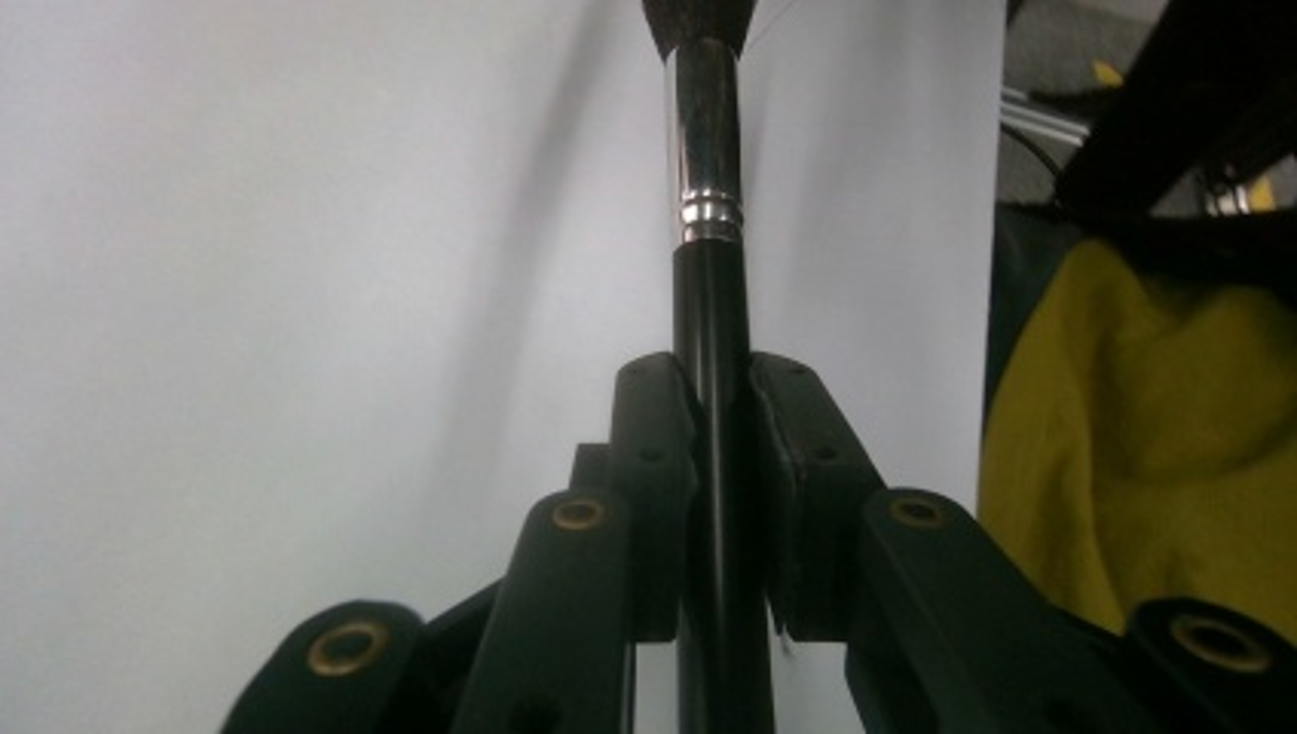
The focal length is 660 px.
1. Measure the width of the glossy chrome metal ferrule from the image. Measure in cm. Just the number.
1.0
